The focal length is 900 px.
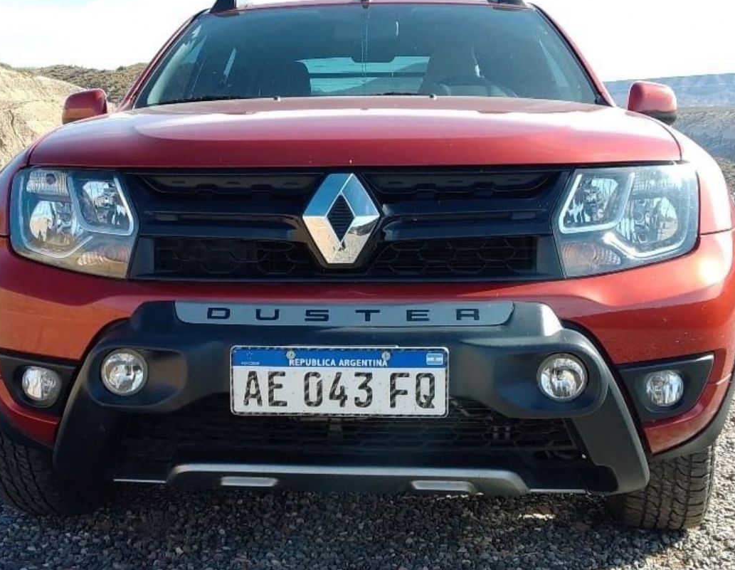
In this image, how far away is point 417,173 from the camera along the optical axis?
207 cm

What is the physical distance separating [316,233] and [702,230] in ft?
3.04

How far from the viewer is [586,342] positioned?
2028mm

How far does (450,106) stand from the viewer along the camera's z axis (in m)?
2.58

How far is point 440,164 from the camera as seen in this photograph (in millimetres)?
2052

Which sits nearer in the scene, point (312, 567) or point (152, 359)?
point (152, 359)

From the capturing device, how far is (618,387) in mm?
2088

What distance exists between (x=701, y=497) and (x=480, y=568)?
0.64 m

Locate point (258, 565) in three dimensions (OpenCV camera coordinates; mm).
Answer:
(-290, 748, 2417)

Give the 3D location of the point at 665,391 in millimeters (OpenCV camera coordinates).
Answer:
(702, 249, 2142)

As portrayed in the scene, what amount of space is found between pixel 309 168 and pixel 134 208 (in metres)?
0.43

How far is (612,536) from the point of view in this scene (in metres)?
2.60

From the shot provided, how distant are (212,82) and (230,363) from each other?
5.30 ft

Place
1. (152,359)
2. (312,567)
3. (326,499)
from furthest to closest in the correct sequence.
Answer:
(326,499) > (312,567) > (152,359)

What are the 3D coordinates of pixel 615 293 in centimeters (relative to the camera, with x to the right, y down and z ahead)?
(56, 2, 206)

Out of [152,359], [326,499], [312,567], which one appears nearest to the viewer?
[152,359]

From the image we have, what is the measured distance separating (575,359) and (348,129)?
753 millimetres

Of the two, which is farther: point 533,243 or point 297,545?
point 297,545

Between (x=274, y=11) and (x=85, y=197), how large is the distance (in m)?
1.82

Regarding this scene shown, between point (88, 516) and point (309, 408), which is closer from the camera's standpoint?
point (309, 408)

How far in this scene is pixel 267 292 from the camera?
2052 mm

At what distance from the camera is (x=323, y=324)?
2004 mm

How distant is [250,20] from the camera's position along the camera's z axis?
12.0ft
